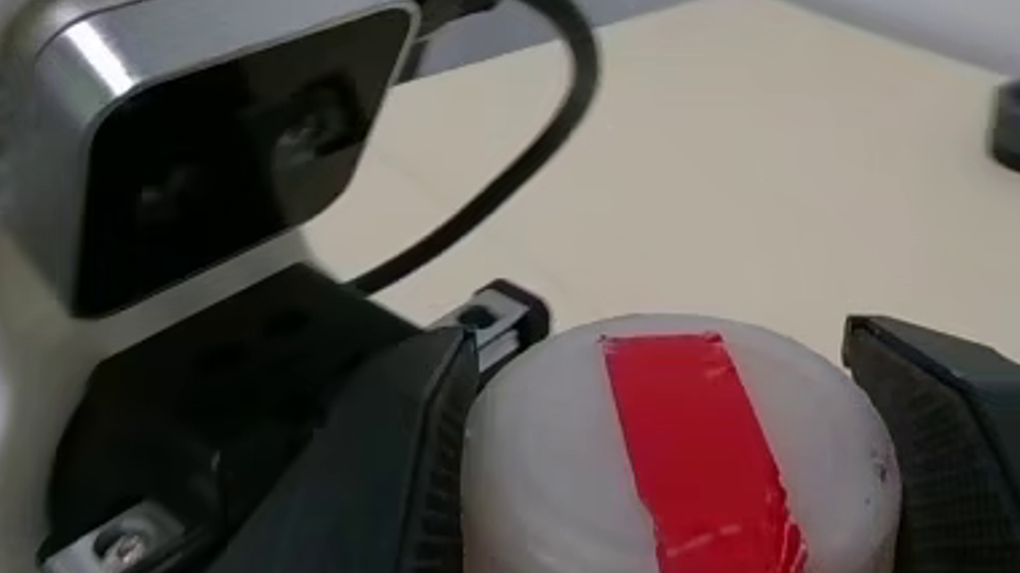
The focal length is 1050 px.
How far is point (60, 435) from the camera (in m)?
0.144
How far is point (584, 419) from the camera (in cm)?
8.7
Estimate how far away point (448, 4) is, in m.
0.147
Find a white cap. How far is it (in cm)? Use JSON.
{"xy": [681, 483], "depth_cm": 8.1}
